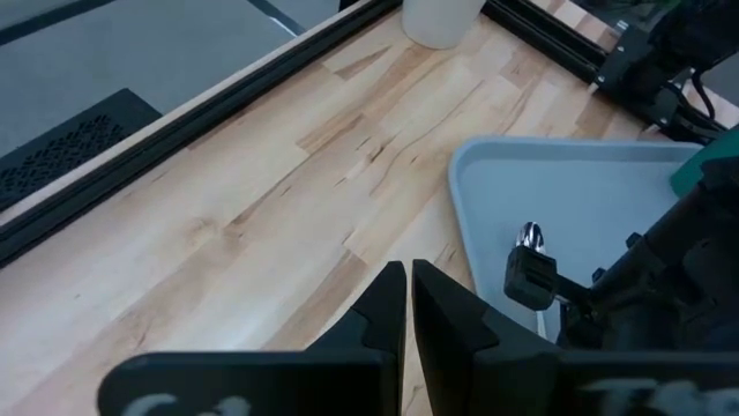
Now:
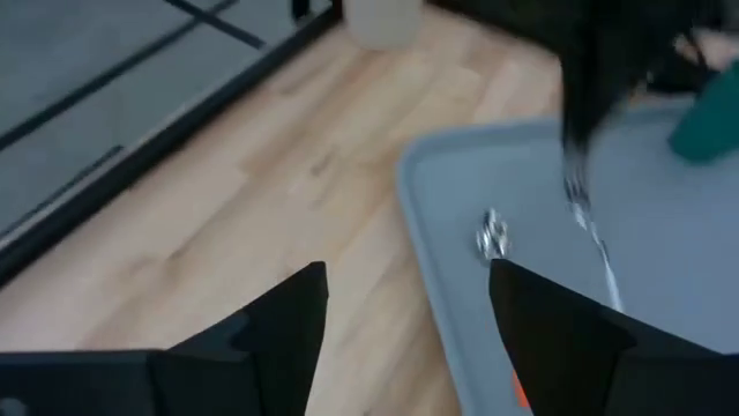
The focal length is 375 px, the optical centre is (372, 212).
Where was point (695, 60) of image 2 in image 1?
[705, 112]
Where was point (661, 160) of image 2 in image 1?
[665, 194]
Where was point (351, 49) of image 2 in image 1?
[404, 41]
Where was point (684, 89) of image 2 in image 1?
[688, 135]
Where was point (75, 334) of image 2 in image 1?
[139, 285]
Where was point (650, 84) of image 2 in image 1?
[664, 128]
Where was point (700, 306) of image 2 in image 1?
hidden
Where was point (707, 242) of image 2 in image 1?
hidden
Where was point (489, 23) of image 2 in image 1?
[528, 41]
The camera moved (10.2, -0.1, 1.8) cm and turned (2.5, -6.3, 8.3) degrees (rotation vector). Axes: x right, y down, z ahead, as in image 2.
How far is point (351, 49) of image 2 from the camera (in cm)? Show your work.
Match in image 1: (404, 41)
Lens distortion: small
With the camera's turn undone = (404, 41) rotated by (-2.5, 6.3, -8.3) degrees = (421, 53)
Parallax in x = 421 - 351 = 70 px
Pixels from centre = 421 - 372 = 49 px
Depth = (focal length * move right - pixels from centre * move ahead) / parallax = (375 * 10.2 - 49 * 1.8) / 70 = (3825 - 88.2) / 70 = 3736.8 / 70 = 53.4 cm
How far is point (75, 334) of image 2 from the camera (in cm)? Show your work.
Match in image 1: (139, 285)
Lens distortion: small
With the camera's turn undone = (139, 285) rotated by (-2.5, 6.3, -8.3) degrees = (204, 326)
Parallax in x = 204 - 75 = 129 px
Pixels from centre = 204 - 372 = -168 px
Depth = (focal length * move right - pixels from centre * move ahead) / parallax = (375 * 10.2 - (-168) * 1.8) / 129 = (3825 - (-302.4)) / 129 = 4127.4 / 129 = 32.0 cm
